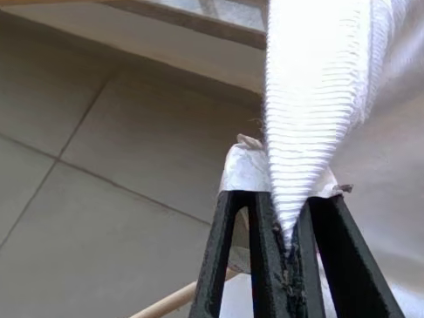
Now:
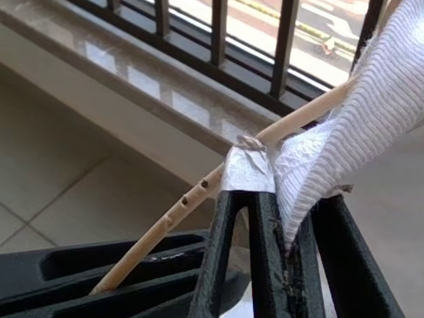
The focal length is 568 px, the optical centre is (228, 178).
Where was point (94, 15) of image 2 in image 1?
out of view
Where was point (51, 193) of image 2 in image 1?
[73, 122]
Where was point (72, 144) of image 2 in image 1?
[77, 66]
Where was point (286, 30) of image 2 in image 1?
out of view
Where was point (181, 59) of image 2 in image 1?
out of view
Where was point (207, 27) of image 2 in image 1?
out of view
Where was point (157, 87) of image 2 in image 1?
out of view
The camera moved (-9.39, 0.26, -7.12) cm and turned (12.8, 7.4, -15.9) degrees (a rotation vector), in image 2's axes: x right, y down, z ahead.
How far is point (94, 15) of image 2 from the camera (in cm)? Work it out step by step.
Match in image 1: out of view, so can't triangulate
Depth: about 118.1 cm
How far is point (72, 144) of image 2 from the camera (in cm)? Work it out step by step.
Match in image 1: (77, 66)
Lens distortion: small
Corrected for the turn = (77, 66) rotated by (-12.8, -7.4, 15.9) degrees = (21, 143)
Parallax in x = 21 - 72 = -51 px
Pixels from centre = 21 - 228 = -207 px
Depth = (focal length * move right - pixels from centre * move ahead) / parallax = (568 * (-9.39) - (-207) * (-7.12)) / (-51) = (-5333.52 - 1473.84) / (-51) = -6807.36 / (-51) = 133.5 cm
